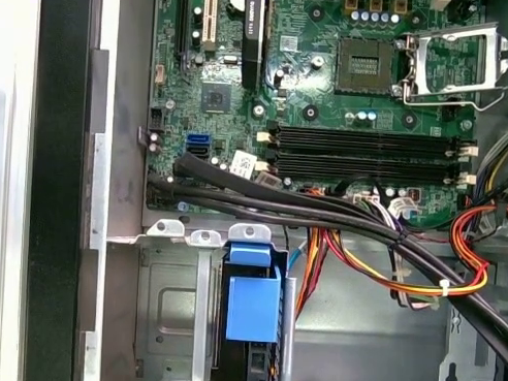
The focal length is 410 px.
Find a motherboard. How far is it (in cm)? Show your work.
Position in the image: (280, 88)
Endpoints: (151, 93), (474, 111)
Apparent size = √((474 - 151)² + (111 - 93)²) = 324 px
Real size ≈ 24.3 cm
Distance = focal length · real size / apparent size = 410 · 24.3 / 324 = 30.8 cm
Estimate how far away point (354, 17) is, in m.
0.300
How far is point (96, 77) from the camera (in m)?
0.153
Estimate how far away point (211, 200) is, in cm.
24.2
